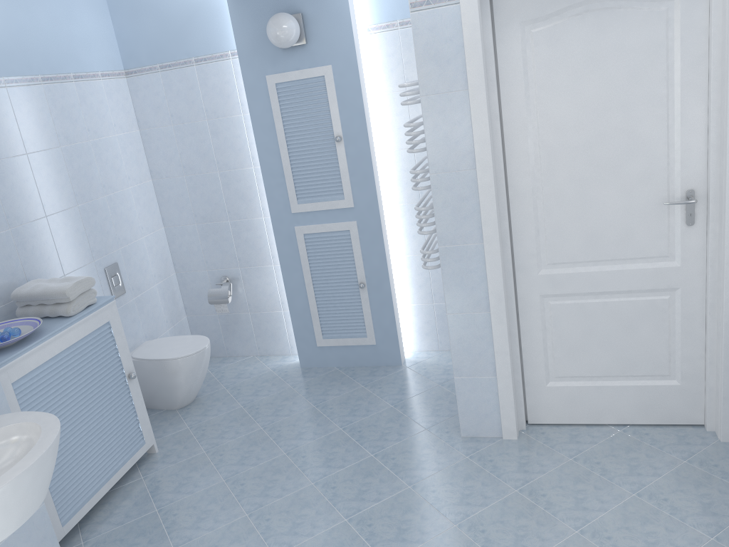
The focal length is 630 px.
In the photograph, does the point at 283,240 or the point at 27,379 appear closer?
the point at 27,379

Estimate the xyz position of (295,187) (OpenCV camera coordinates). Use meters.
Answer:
(-0.42, -0.52, 3.82)

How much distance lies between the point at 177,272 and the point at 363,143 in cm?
173

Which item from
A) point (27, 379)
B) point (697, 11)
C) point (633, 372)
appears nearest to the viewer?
point (697, 11)

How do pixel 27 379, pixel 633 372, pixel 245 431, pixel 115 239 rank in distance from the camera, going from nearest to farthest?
pixel 27 379
pixel 633 372
pixel 245 431
pixel 115 239

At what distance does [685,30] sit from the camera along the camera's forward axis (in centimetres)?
245

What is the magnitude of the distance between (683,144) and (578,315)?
87cm

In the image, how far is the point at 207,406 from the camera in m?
3.91

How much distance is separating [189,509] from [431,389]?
1.48 m

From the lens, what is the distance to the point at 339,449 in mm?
3236

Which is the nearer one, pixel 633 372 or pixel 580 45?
pixel 580 45

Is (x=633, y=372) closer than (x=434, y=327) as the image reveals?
Yes

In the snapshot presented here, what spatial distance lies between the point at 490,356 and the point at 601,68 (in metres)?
1.35

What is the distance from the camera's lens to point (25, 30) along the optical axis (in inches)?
130

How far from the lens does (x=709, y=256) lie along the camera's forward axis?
2663 mm

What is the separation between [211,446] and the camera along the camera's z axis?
3.45m

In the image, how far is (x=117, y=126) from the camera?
156 inches

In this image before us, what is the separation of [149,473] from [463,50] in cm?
257

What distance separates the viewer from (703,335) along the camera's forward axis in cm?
282

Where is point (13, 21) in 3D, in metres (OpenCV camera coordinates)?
(-1.79, -1.29, 3.23)

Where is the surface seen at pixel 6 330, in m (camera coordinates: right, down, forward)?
(-1.57, 0.25, 2.77)

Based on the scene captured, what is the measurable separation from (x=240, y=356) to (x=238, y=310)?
363 mm

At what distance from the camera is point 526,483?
9.05 ft
